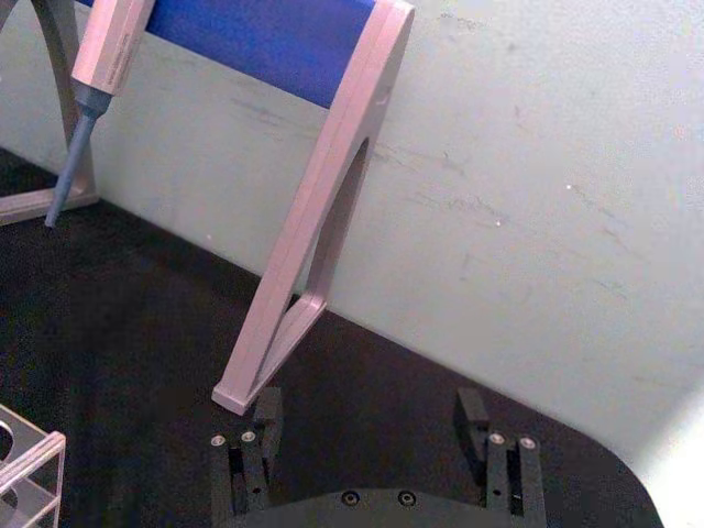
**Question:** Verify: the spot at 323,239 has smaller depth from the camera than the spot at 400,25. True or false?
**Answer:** False.

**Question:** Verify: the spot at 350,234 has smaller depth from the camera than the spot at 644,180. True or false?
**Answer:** False.

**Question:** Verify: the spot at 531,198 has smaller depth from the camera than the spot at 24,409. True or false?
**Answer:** False.

